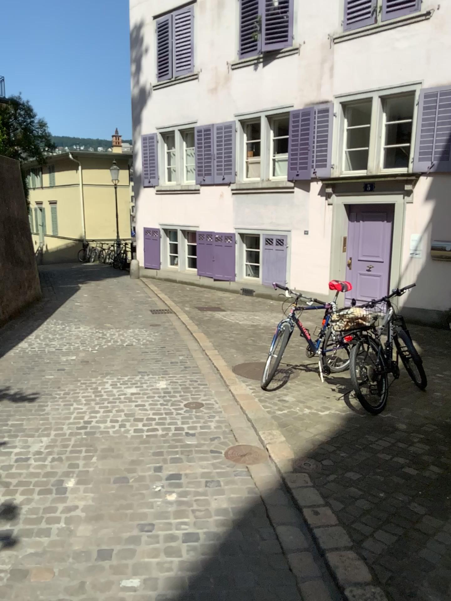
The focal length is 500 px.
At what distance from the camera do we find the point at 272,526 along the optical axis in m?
2.59

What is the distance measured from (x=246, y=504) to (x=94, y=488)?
35.2 inches

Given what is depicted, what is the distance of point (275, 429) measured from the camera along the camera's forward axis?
3.80 m

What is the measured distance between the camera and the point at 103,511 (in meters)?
2.66

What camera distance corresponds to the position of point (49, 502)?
108 inches

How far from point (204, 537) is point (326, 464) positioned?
1.07m

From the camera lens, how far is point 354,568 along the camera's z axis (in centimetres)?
222

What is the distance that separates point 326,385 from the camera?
491 cm

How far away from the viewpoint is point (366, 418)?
13.4ft

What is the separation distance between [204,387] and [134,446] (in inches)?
54.6

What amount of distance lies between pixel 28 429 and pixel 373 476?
8.20 ft

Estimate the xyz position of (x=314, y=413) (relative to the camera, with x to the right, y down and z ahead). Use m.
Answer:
(0.74, 0.95, 4.14)

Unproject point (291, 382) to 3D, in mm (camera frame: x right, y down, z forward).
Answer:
(647, 838, 4961)

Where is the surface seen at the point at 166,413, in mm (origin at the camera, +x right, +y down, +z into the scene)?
(-494, 949, 4121)

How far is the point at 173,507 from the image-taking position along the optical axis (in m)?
2.73

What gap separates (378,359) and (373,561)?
2.39 metres

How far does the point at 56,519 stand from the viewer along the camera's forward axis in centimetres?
258
